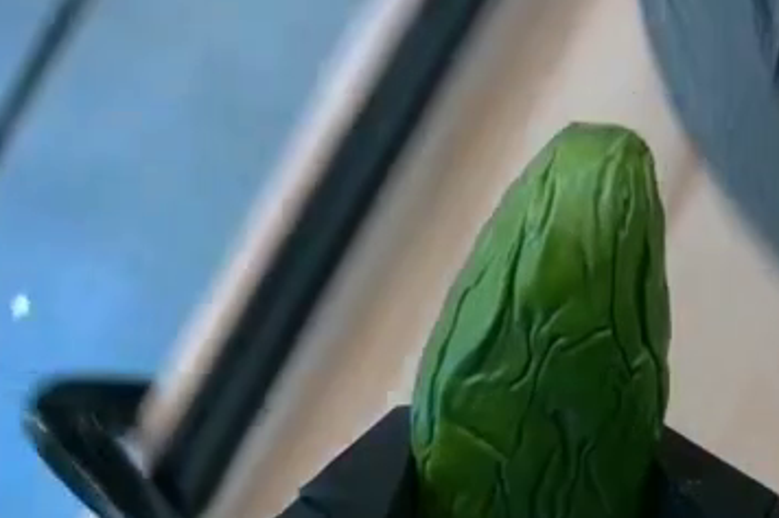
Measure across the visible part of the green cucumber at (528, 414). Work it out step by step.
Physical size ≈ 2.9 cm
Edges: (410, 412), (661, 417)
Size in pixels = sqrt((661 - 410)^2 + (417 - 412)^2) = 251 px
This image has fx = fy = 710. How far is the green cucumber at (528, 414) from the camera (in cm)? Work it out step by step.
Distance from the camera = focal length * physical size / size in pixels = 710 * 2.9 / 251 = 8.2 cm
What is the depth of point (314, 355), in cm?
25.0
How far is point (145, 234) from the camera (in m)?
1.358
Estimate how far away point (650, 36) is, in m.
0.233
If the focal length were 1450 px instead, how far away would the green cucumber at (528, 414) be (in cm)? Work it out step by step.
Distance from the camera = focal length * physical size / size in pixels = 1450 * 2.9 / 251 = 16.8 cm
